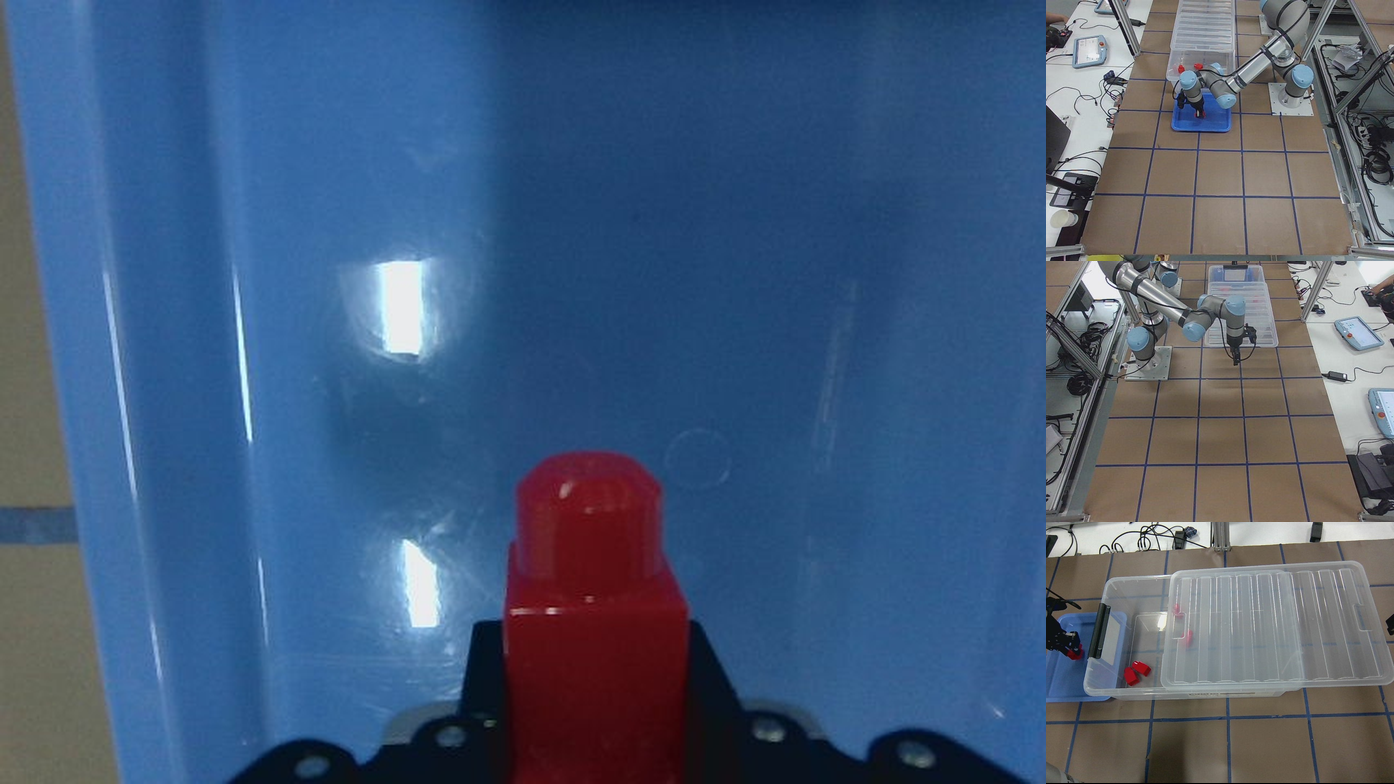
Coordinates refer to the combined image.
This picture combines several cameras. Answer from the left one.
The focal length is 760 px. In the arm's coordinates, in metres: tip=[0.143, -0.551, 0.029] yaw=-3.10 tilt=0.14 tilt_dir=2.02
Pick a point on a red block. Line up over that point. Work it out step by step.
Red block: pixel (588, 627)
Where the gripper would land: (585, 666)
Gap right in the picture ~ -0.004 m
Gap up in the picture ~ 0.027 m
Picture right, in the arm's axes = (cos(yaw), sin(yaw)) = (cos(-3.10), sin(-3.10)) = (-0.999, -0.042)
Picture up, in the arm's axes = (-sin(yaw), cos(yaw)) = (0.042, -0.999)
Move = gap right * picture right + gap up * picture up = -0.004 * (-0.999, -0.042) + 0.027 * (0.042, -0.999) = (0.005, -0.027) m
Goal = tip + move = (0.143, -0.551) + (0.005, -0.027) = (0.148, -0.578) m
Length of the move = sqrt(0.005**2 + (-0.027)**2) = 0.027 m
Lined up before moving (within 0.02 m)? 0.027 >= 0.02, so no
